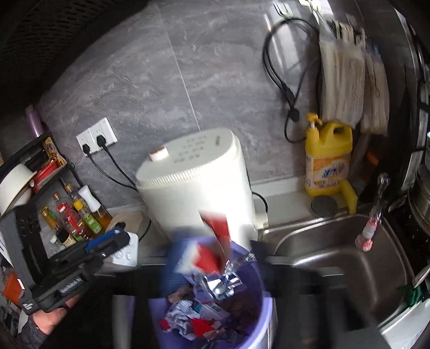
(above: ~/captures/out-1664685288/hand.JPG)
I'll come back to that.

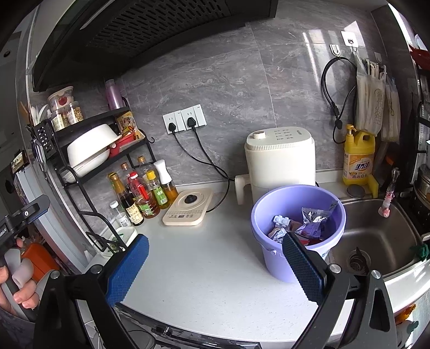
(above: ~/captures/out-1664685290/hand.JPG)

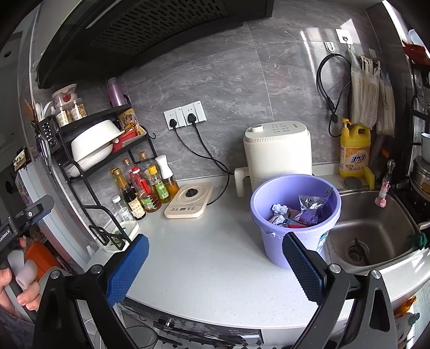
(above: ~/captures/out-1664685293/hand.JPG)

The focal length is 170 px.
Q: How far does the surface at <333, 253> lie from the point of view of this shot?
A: Roughly 31.0 cm
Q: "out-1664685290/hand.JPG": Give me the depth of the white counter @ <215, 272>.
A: Roughly 39.2 cm
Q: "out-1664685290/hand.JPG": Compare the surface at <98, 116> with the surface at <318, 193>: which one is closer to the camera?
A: The surface at <318, 193>
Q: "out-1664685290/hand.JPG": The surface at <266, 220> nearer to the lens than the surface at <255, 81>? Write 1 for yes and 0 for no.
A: 1
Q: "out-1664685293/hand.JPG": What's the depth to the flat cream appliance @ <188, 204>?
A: Roughly 65.2 cm
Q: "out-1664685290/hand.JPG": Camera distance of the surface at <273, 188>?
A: Roughly 43.4 cm
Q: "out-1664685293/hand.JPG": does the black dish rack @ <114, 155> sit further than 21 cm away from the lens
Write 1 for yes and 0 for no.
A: 1
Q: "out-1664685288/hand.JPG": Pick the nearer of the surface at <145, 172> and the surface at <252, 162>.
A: The surface at <145, 172>
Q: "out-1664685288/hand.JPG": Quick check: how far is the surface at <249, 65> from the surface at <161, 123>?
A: Roughly 27.1 cm
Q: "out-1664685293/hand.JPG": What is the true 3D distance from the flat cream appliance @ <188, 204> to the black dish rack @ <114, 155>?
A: Roughly 34.1 cm
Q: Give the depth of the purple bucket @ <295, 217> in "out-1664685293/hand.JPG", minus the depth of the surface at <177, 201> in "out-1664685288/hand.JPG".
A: 9.5 cm
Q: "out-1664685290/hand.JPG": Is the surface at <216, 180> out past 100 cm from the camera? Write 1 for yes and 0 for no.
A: 0
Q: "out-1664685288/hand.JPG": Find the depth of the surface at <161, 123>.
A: Roughly 42.9 cm
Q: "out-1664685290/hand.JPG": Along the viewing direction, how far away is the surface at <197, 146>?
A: Roughly 69.2 cm
